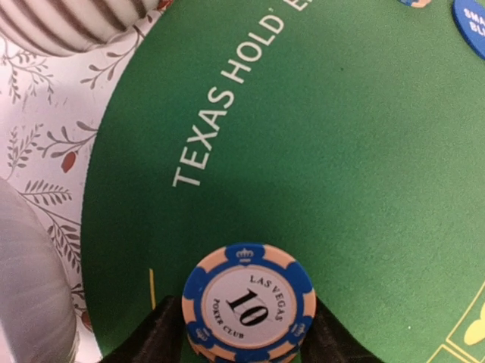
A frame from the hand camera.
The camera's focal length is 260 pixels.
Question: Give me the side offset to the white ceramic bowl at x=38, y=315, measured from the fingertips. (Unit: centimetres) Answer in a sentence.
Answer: Measured sideways from the fingers, the position of the white ceramic bowl at x=38, y=315 is 5.9 centimetres to the left.

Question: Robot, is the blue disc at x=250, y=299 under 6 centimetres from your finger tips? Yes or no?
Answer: Yes

